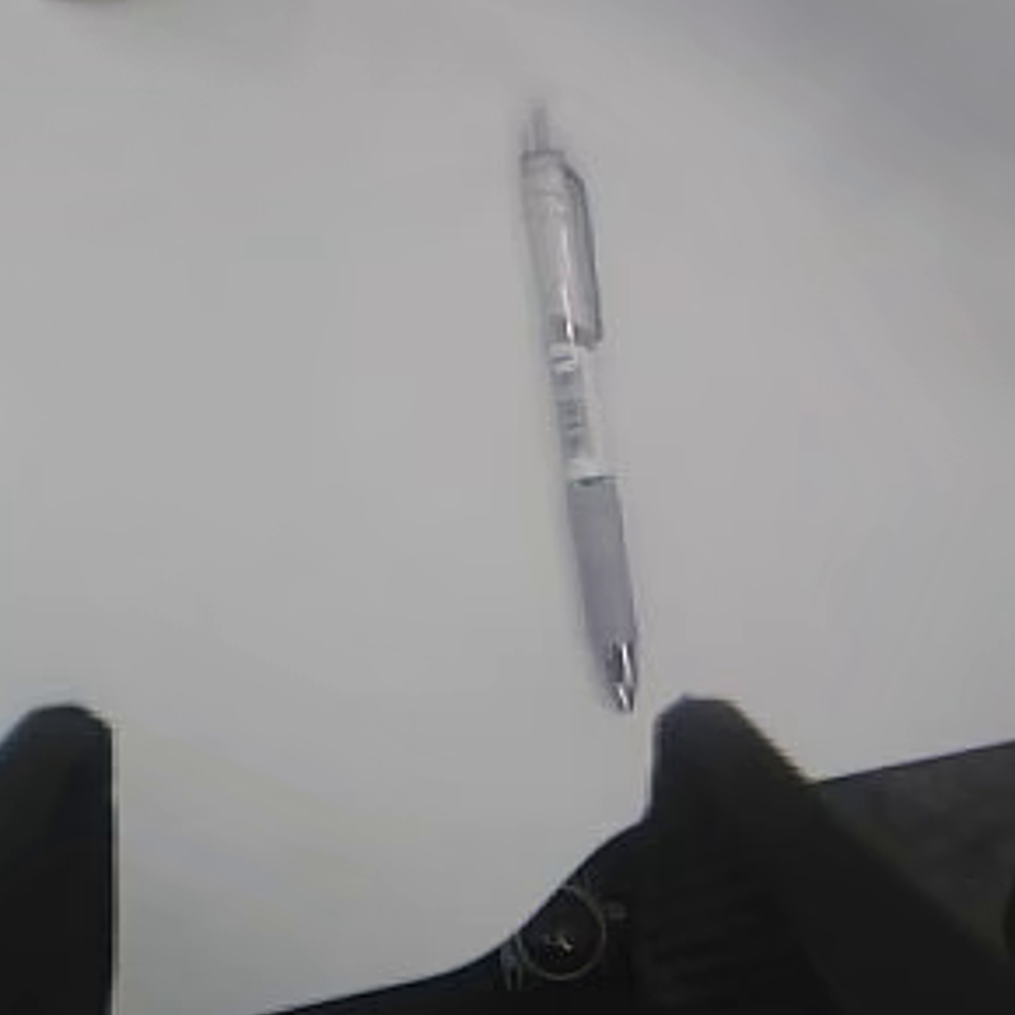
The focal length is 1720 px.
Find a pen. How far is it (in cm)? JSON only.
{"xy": [554, 201], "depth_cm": 42.5}
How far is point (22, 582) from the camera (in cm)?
38.7
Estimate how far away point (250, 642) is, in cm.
39.5
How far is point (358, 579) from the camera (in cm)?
40.3
